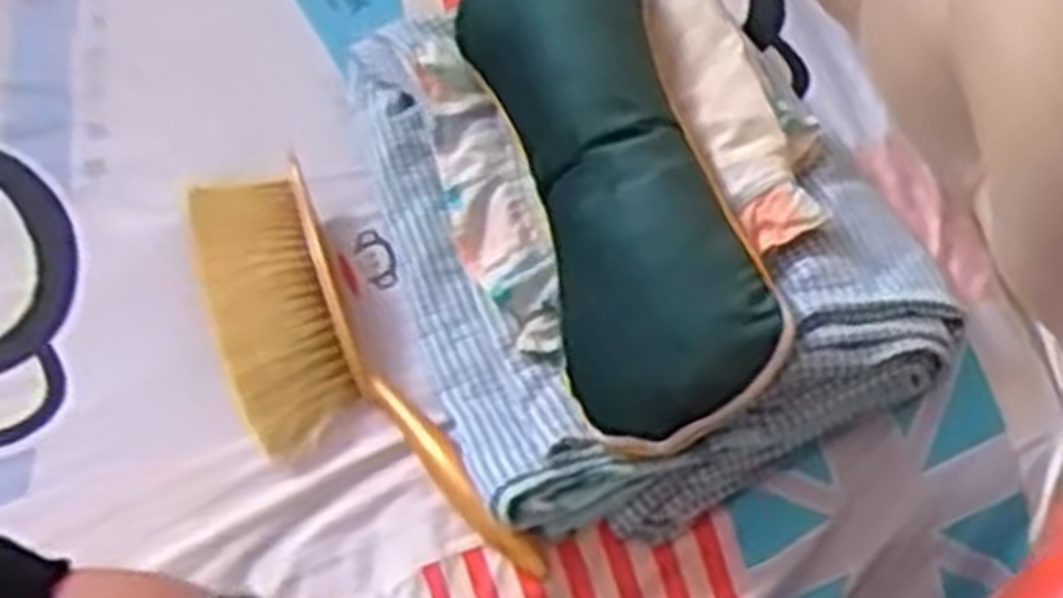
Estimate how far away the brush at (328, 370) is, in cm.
94.4
